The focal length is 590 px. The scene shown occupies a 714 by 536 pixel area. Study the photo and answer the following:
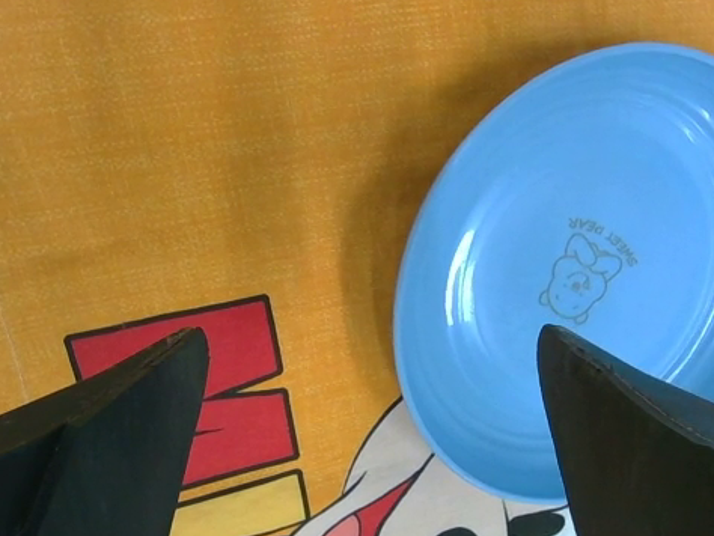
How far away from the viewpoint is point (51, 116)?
19.1cm

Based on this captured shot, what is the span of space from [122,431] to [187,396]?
1.32 inches

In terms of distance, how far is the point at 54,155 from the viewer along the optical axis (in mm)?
194

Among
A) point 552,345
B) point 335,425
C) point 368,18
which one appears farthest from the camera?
point 335,425

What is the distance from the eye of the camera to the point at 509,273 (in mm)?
250

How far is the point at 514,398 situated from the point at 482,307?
1.99 inches

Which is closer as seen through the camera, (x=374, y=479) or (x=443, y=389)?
(x=443, y=389)

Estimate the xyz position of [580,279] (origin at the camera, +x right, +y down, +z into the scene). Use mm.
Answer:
(100, 5, 262)

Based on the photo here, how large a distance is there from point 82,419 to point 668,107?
24.5cm

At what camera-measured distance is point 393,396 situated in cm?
25.6

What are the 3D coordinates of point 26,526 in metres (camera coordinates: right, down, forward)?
(-0.042, 0.032, 0.074)

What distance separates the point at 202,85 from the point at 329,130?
4.7 cm

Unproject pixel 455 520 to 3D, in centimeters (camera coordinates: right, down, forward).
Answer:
(4.8, 12.3, 28.5)

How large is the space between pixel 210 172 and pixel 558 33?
0.147m

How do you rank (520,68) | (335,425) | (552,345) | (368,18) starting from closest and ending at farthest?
(552,345) → (368,18) → (520,68) → (335,425)

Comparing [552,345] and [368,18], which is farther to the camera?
[368,18]

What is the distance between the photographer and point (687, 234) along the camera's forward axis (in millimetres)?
270

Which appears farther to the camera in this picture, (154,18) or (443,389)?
(443,389)

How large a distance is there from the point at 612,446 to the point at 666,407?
15mm

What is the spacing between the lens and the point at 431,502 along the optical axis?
27.8cm

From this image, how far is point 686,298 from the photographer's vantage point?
0.281 meters

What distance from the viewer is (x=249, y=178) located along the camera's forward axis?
213mm

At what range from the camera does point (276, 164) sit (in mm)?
215
